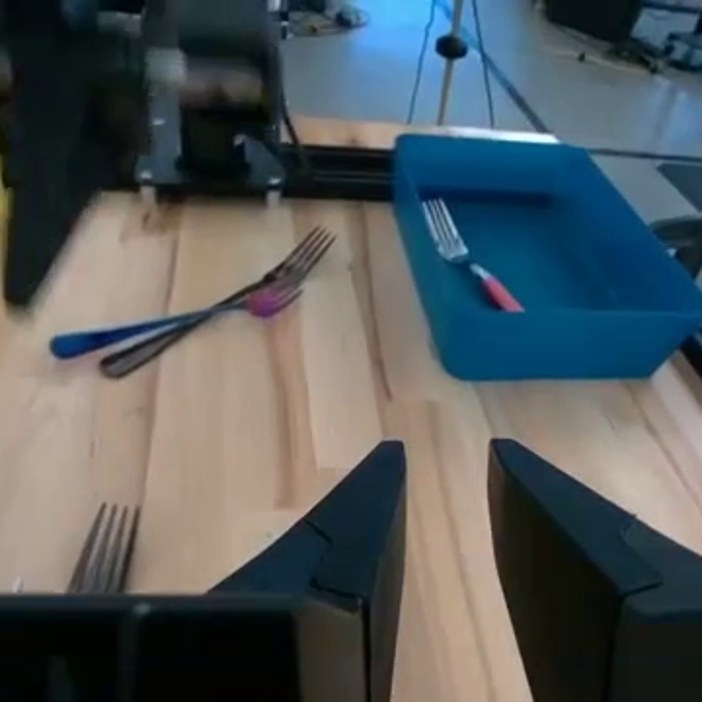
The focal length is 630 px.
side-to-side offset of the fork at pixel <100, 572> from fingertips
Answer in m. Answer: Something like 0.150 m left.
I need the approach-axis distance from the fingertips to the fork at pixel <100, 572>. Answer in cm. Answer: Close to 14.7 cm.
